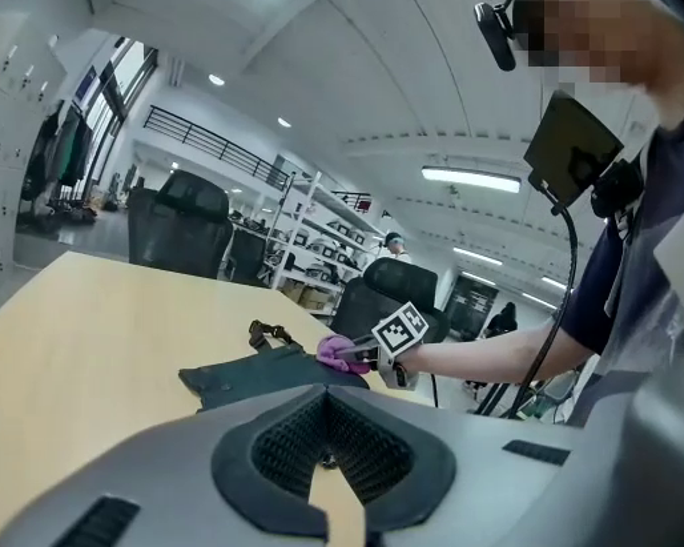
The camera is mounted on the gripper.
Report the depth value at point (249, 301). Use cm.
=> 76.8
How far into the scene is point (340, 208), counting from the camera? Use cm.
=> 289.3
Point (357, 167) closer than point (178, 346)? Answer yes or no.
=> no
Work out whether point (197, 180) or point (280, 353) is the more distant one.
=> point (197, 180)
